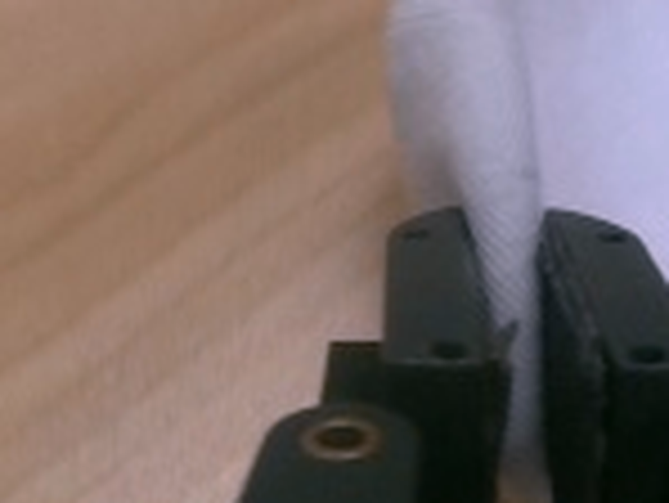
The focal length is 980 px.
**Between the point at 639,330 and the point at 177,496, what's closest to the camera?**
point at 639,330

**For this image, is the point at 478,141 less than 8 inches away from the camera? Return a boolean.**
True

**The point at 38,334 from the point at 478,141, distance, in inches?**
2.5

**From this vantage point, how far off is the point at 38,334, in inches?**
5.3

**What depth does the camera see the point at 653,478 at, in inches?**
3.1

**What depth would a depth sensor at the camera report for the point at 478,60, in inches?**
4.7

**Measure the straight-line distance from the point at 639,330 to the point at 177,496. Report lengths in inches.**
2.6

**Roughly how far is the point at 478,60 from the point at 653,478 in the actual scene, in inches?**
2.3

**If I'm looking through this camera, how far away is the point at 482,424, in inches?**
3.2

